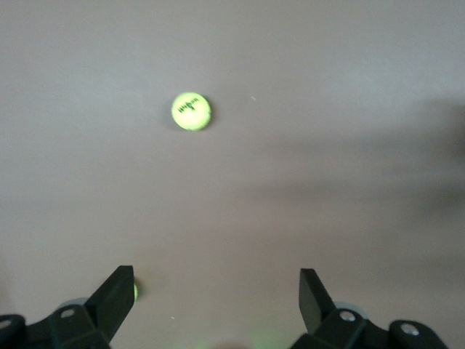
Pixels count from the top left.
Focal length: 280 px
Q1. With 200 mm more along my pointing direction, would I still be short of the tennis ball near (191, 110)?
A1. Yes.

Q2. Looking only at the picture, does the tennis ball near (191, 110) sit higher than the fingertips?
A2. Yes.

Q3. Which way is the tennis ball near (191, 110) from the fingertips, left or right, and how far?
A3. Left: 3 in.

